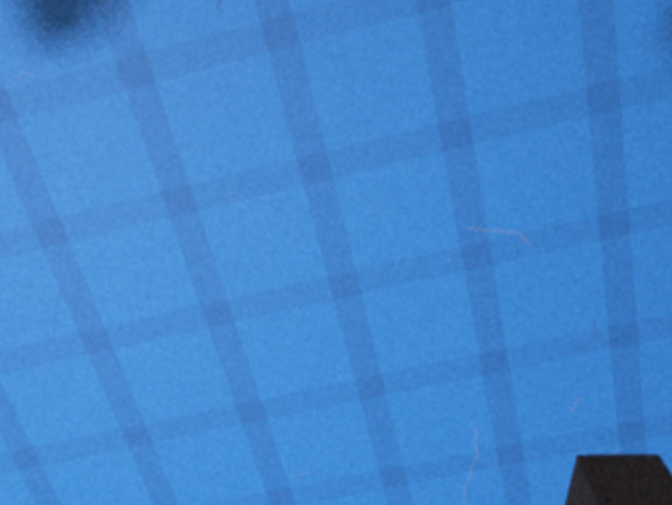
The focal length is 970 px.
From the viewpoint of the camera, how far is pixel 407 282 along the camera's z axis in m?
0.188

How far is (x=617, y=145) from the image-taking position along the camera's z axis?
177mm

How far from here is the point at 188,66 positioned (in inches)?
6.44

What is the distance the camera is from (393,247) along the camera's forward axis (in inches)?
7.23

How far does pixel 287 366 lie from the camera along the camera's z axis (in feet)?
0.642

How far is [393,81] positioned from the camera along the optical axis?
6.60 inches

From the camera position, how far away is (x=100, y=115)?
0.546 ft

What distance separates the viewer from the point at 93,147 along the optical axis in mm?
169

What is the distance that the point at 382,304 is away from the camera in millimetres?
190
